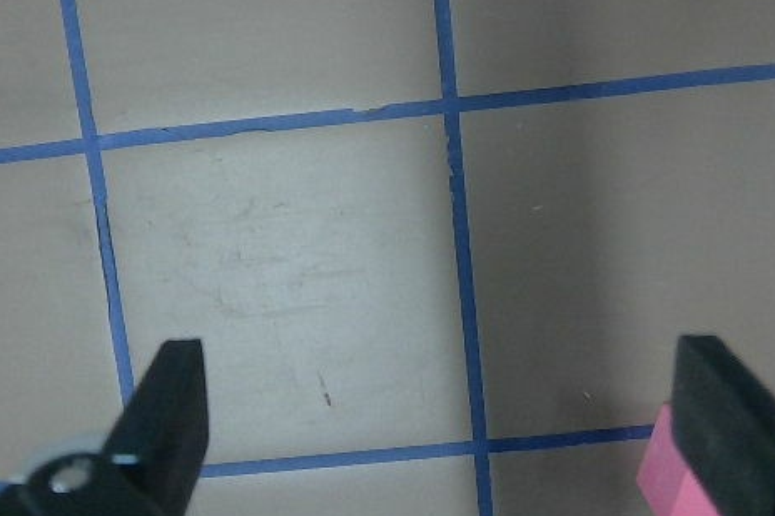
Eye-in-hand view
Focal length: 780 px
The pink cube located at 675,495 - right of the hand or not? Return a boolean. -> True
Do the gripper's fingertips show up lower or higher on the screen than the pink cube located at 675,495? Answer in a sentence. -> In the picture, the gripper's fingertips appear higher than the pink cube located at 675,495.
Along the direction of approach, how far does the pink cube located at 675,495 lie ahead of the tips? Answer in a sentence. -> The remaining forward travel before the fingers are even with the pink cube located at 675,495 is 28.7 centimetres.
